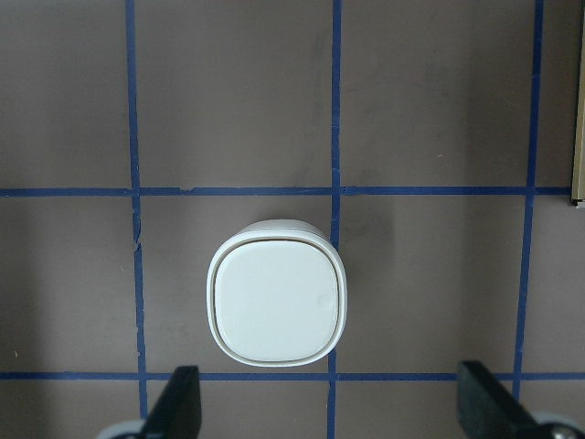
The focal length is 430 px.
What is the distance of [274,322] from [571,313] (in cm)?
39.2

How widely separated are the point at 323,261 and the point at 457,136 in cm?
24.6

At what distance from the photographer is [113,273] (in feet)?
1.74

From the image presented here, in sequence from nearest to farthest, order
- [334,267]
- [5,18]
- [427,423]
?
[334,267], [5,18], [427,423]

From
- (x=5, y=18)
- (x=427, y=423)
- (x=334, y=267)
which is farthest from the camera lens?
(x=427, y=423)

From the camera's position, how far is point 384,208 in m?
0.52

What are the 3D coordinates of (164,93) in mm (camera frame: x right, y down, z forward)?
(-153, -148, 502)

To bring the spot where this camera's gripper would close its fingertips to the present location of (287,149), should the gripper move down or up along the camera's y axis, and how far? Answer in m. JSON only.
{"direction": "up", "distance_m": 0.142}

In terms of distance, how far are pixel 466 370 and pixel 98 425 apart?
57.2cm

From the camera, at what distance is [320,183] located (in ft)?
1.69

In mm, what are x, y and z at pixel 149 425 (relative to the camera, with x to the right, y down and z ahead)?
(-38, 54, 110)

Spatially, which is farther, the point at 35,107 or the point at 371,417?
the point at 371,417

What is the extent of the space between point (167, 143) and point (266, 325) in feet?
0.83

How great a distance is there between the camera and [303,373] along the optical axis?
54.5cm

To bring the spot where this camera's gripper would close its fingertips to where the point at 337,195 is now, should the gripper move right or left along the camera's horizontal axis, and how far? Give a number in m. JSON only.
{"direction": "right", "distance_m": 0.041}

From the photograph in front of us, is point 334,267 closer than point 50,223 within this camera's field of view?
Yes

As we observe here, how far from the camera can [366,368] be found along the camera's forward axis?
1.788 ft

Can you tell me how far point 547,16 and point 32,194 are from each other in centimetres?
64.6

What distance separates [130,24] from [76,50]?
0.232 ft

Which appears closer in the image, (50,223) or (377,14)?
(377,14)

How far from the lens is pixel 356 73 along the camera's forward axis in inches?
19.61

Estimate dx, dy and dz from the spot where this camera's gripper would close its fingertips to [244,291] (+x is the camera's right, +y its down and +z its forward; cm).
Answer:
(-5.8, 0.9, 23.5)

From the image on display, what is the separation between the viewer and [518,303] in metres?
0.53

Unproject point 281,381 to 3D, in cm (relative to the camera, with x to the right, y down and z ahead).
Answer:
(-1.7, 20.9, 54.7)

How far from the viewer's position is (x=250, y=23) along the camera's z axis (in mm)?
491

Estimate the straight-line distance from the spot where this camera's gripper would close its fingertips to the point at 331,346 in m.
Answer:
0.25

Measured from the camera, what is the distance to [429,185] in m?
0.52
